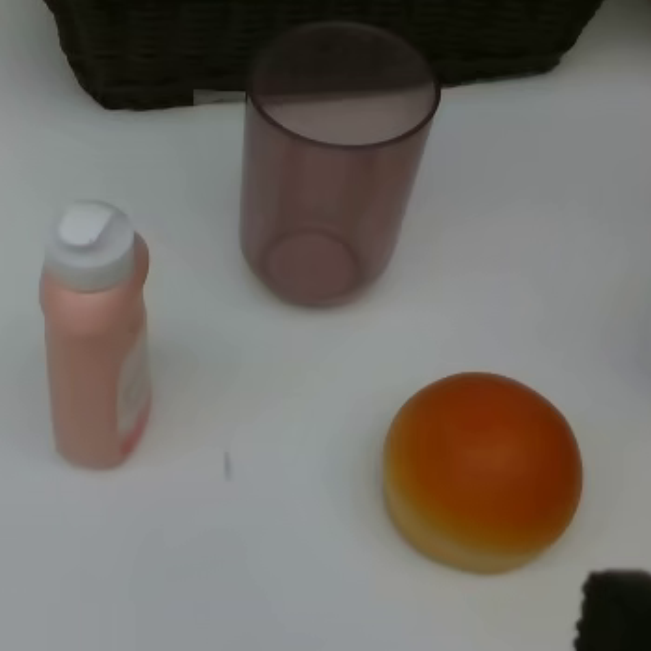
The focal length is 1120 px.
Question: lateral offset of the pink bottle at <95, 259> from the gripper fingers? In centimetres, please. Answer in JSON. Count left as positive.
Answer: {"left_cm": 2.5}

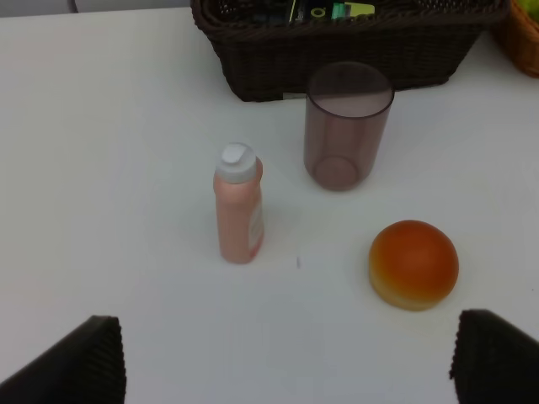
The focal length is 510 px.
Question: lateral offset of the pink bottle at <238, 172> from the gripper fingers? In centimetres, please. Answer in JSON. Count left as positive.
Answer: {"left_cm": 2.5}

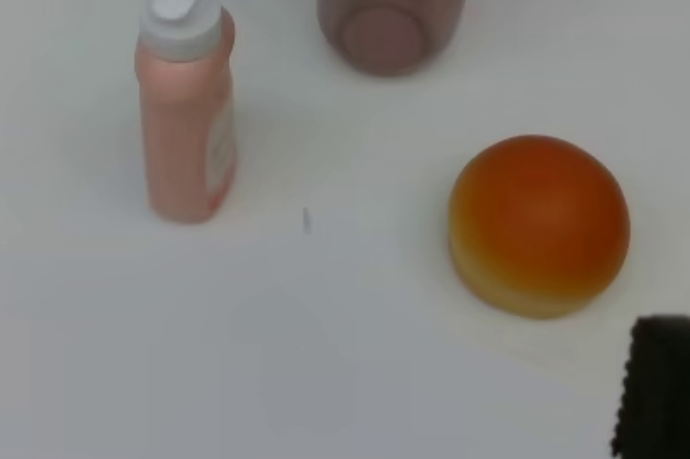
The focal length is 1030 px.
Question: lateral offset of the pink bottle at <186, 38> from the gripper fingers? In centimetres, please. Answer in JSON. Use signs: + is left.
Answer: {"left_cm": 2.5}

